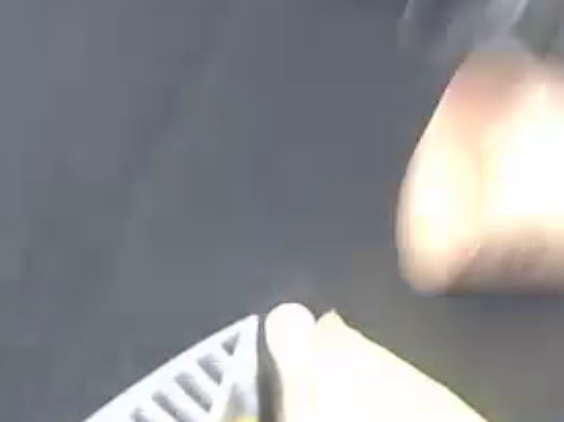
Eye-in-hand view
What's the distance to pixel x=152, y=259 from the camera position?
41.8 cm from the camera.
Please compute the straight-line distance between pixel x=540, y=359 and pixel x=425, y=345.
That's roughly 6.0 cm.
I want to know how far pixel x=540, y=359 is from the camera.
That's 44.2 cm.
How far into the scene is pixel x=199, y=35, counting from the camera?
Estimated at 49.8 cm.
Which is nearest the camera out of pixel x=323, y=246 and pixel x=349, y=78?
Closer: pixel x=323, y=246
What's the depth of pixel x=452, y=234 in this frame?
I'd estimate 41.9 cm.
